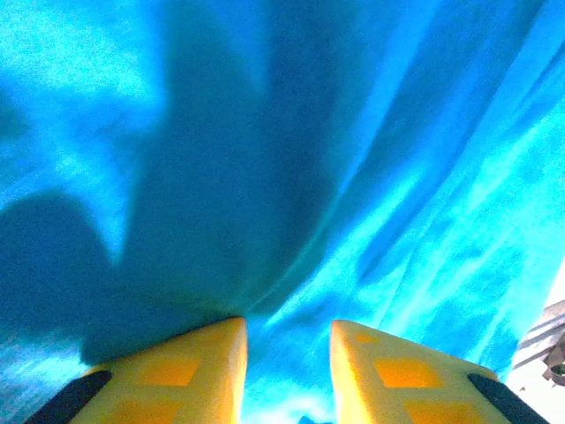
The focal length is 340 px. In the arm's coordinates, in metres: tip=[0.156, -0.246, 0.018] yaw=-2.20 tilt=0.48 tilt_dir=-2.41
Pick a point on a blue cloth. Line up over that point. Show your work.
Blue cloth: pixel (289, 165)
Where the gripper would land: (278, 323)
Error right in the picture ≈ 0.002 m
Error up in the picture ≈ 0.048 m
Picture right, in the arm's axes = (cos(yaw), sin(yaw)) = (cos(-2.20), sin(-2.20)) = (-0.589, -0.808)
Picture up, in the arm's axes = (-sin(yaw), cos(yaw)) = (0.808, -0.589)
Move = error right × picture right + error up × picture up = 0.002 × (-0.589, -0.808) + 0.048 × (0.808, -0.589) = (0.038, -0.030) m
New position = tip + move = (0.156, -0.246) + (0.038, -0.030) = (0.194, -0.276) m
Distance to move = √(0.038² + (-0.030)²) = 0.048 m
Lined up before the move (within 0.02 m)? 0.048 ≥ 0.02, so no
